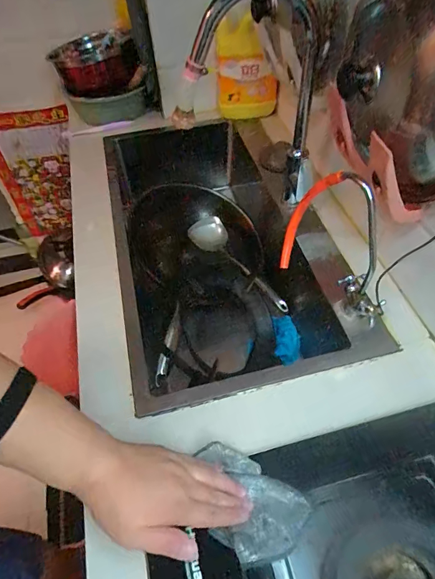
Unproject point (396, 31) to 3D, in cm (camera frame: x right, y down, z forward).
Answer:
(21.1, -30.5, 44.9)

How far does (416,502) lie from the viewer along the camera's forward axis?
454 millimetres

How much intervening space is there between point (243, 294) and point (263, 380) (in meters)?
0.284

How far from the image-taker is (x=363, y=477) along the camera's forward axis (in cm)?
47.5

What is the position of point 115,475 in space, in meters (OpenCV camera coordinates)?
(-0.100, 0.184, 0.375)

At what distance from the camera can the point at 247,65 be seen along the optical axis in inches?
35.85

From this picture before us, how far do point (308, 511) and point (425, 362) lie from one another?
0.993 ft

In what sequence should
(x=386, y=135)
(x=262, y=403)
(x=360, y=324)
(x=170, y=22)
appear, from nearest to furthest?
(x=386, y=135)
(x=262, y=403)
(x=360, y=324)
(x=170, y=22)

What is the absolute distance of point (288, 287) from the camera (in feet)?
2.808

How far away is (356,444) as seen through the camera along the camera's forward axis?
19.73 inches

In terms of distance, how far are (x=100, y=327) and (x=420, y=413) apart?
0.546 meters

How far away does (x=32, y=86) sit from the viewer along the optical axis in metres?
1.053

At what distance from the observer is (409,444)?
0.497 m

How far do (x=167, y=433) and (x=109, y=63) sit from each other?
80.3 cm

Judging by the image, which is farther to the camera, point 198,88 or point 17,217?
point 17,217

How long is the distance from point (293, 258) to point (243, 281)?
124 millimetres

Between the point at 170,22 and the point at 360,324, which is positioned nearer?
the point at 360,324

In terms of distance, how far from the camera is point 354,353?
2.004ft

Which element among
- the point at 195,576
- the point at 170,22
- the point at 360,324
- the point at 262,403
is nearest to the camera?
the point at 195,576

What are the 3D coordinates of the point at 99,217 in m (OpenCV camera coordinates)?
(-0.234, -0.142, 0.753)

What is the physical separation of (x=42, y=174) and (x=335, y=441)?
4.677ft

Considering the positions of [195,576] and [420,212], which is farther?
[420,212]

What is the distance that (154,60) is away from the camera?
0.874 meters
